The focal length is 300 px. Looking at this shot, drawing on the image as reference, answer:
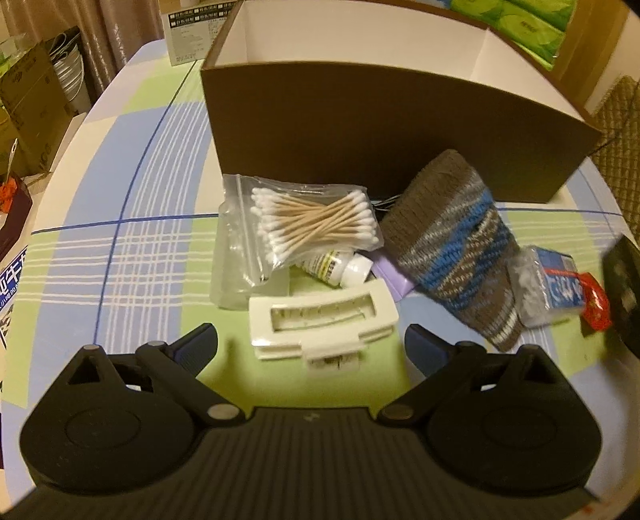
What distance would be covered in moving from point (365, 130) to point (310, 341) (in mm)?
131

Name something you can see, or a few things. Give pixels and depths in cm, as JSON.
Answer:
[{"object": "small white bottle", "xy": [340, 269], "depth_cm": 18.6}, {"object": "white hair clip", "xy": [320, 320], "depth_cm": 17.1}, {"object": "brown box", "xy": [380, 124], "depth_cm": 17.0}]

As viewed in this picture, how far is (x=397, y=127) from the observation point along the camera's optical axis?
17.3cm

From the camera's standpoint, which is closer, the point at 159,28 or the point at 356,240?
the point at 356,240

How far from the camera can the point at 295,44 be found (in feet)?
1.029

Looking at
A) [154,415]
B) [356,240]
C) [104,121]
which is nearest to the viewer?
[154,415]

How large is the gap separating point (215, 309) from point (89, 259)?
0.416 feet

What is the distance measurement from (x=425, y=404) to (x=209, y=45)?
0.485 metres

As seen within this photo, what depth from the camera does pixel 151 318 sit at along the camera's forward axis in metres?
0.183

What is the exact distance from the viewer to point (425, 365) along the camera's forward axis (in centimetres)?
11.2

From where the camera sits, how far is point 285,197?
0.584ft

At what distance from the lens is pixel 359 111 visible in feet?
0.524

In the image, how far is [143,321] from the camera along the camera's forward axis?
0.181 metres

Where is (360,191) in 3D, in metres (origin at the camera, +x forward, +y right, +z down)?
(0.186, 0.031, -0.040)

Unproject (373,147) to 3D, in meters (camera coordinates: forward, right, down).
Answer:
(0.187, 0.041, -0.071)

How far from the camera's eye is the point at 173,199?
23.3 centimetres

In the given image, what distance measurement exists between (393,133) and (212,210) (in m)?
0.149

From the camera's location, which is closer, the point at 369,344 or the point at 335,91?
the point at 335,91
